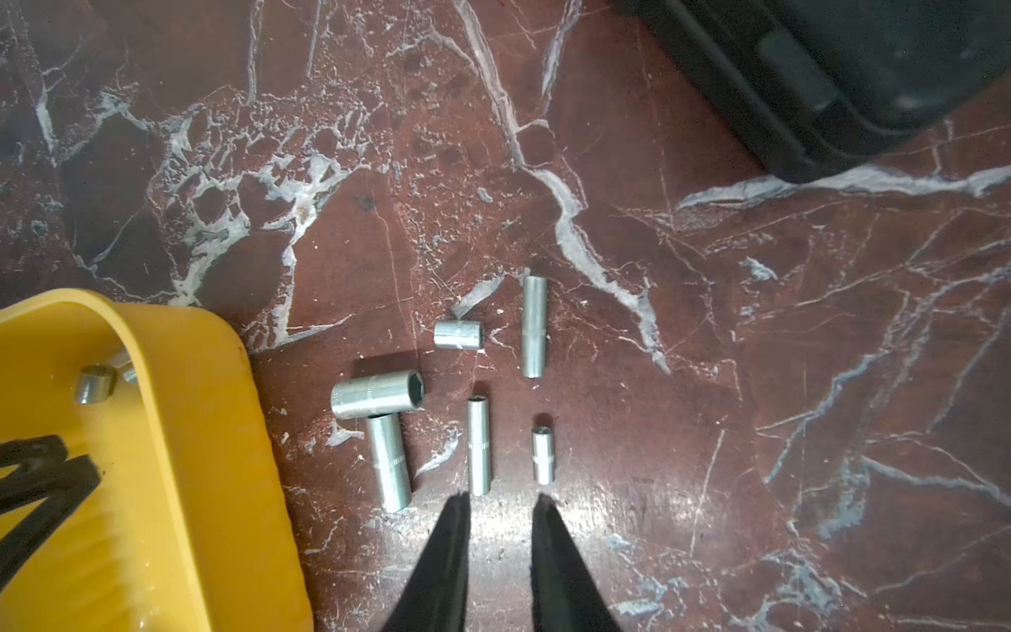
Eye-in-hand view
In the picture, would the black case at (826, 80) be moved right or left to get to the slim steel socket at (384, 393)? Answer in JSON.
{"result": "left"}

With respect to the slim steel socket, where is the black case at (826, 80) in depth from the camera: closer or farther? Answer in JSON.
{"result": "closer"}

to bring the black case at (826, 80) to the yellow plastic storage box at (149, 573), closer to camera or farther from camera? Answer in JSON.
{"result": "farther"}

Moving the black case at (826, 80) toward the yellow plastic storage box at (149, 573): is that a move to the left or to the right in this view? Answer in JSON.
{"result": "left"}

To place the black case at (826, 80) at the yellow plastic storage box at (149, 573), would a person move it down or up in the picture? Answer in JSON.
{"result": "down"}

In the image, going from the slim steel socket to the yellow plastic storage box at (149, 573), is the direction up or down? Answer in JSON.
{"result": "down"}

